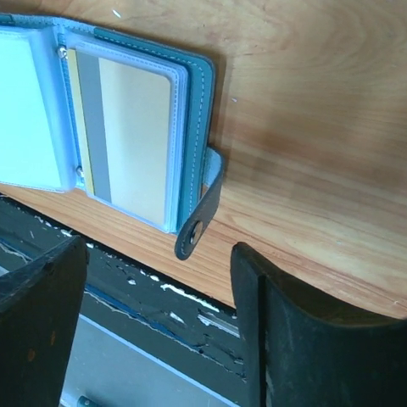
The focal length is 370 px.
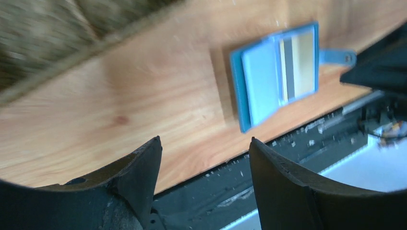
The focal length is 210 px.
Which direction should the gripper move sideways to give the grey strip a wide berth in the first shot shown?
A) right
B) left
A) right
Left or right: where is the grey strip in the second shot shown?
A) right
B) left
A) right
